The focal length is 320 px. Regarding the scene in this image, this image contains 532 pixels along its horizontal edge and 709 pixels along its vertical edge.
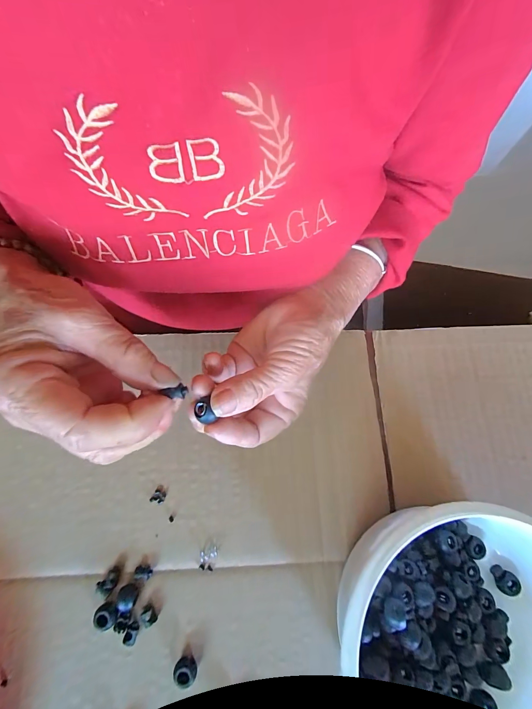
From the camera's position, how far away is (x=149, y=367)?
0.159m

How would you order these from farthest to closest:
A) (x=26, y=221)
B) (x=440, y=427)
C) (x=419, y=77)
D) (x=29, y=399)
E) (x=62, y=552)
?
(x=440, y=427)
(x=62, y=552)
(x=26, y=221)
(x=419, y=77)
(x=29, y=399)

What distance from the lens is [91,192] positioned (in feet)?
0.539

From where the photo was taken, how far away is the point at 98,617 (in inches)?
8.82

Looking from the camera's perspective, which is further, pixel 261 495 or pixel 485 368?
pixel 485 368

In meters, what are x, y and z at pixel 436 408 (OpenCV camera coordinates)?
(0.152, 0.048, 0.285)

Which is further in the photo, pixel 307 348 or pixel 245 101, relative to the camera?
pixel 307 348

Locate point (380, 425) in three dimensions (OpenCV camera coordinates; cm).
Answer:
(10.2, 6.3, 28.4)

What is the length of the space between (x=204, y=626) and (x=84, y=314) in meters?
0.237

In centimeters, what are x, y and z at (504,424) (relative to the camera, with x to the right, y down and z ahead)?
(20.9, 6.1, 27.9)

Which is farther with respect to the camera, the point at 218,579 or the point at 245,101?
the point at 218,579

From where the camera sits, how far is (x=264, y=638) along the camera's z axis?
0.232m

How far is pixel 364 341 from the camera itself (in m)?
0.304

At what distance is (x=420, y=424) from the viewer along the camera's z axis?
0.281 metres

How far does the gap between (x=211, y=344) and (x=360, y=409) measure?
0.149m

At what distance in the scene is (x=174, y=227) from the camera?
18.8 centimetres

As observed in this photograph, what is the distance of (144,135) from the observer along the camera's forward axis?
5.60 inches

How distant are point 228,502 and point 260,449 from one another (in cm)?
4.8

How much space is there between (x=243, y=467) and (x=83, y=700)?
0.184m

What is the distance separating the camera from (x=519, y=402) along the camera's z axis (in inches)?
11.28

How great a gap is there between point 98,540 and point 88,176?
0.249 m

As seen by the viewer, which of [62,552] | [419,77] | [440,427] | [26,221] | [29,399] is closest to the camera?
[29,399]

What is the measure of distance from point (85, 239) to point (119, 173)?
53 mm
